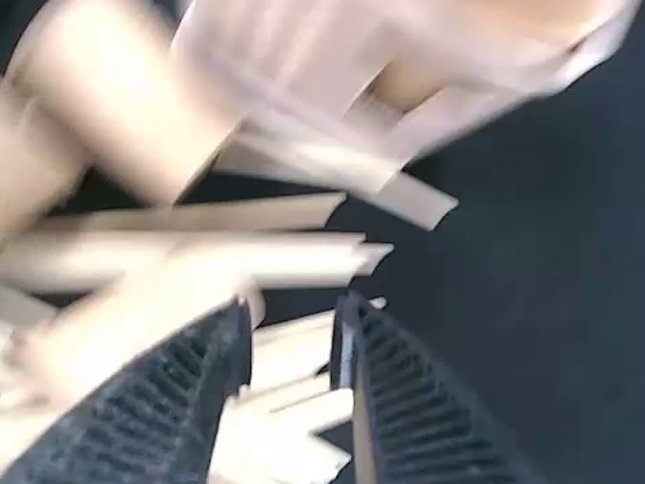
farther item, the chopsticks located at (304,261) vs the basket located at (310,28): chopsticks
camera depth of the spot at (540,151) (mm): 381
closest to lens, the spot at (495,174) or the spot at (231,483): spot at (231,483)
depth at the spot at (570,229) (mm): 381
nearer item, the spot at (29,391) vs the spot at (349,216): spot at (29,391)
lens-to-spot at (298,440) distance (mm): 326
